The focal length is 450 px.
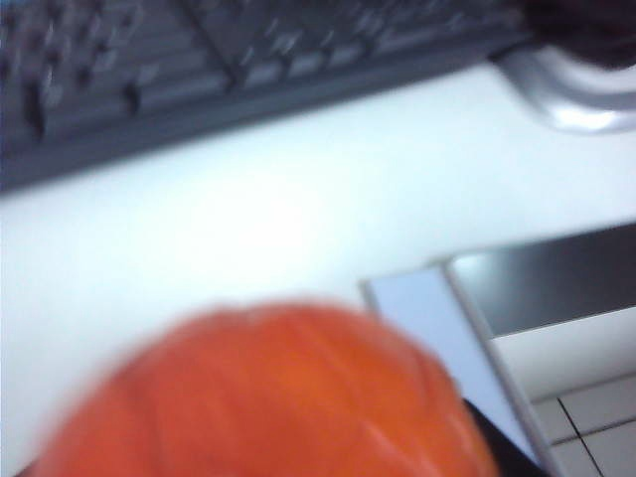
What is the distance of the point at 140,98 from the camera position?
0.170 metres

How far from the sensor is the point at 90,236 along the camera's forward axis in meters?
0.156

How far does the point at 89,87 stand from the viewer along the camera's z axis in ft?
0.566

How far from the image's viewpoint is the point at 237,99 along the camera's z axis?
0.591 feet

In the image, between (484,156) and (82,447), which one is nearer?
(82,447)

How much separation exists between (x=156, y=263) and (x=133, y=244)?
0.012 metres

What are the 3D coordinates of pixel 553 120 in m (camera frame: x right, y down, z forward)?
(0.107, -0.056, 0.214)

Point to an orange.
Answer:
(278,397)

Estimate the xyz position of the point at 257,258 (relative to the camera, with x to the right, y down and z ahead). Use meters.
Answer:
(-0.023, 0.007, 0.153)

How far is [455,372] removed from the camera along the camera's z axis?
12.8 cm

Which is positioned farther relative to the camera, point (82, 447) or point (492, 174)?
point (492, 174)

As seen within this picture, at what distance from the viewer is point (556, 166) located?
0.193 meters

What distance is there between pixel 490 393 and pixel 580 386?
2.6cm

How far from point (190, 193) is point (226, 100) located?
0.130 feet

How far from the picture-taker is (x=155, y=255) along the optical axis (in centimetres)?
15.2

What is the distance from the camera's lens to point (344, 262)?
0.154 metres

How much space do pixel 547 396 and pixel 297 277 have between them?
8.0cm

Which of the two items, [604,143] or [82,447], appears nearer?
[82,447]
